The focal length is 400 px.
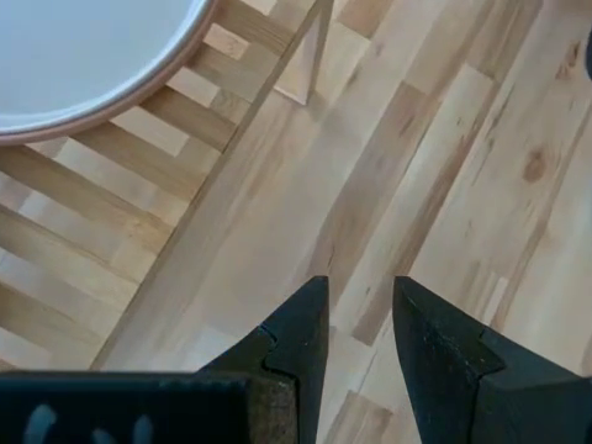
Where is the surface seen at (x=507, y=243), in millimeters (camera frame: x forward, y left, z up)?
(357, -198, -20)

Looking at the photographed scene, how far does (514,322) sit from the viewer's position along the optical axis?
0.349 metres

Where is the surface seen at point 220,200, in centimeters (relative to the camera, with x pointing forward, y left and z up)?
(35.2, 6.5, 1.9)

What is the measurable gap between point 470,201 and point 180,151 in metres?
0.278

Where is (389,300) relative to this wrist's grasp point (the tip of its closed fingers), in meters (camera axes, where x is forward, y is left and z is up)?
(0.239, -0.063, -0.049)

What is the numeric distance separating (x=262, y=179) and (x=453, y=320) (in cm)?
29.2

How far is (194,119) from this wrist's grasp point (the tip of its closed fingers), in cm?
12.1

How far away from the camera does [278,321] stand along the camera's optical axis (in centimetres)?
7.7

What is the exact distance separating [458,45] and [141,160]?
0.334 meters

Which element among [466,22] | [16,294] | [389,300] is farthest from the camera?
[466,22]

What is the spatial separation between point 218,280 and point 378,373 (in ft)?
0.520

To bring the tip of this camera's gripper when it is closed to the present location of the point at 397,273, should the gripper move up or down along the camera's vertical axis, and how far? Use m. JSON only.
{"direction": "down", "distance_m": 0.026}

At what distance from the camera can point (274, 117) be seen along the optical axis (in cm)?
36.3

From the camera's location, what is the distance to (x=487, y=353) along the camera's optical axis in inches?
2.47

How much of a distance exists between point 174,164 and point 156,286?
0.188 metres

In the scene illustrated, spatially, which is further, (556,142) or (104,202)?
(556,142)

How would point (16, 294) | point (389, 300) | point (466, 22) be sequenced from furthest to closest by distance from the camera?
point (466, 22) > point (389, 300) > point (16, 294)

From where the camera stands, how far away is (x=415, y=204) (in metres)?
0.359

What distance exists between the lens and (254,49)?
0.627ft

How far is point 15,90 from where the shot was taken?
177 mm

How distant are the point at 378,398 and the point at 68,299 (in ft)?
0.858

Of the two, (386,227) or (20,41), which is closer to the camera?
(20,41)

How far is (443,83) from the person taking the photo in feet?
1.226

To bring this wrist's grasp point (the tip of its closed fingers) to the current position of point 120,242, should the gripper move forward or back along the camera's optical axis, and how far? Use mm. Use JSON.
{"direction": "forward", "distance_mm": 70}

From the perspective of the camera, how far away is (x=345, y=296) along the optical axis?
34.7cm

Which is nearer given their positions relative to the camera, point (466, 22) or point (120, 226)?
point (120, 226)

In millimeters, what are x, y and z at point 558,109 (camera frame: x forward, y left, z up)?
(375, -260, 113)
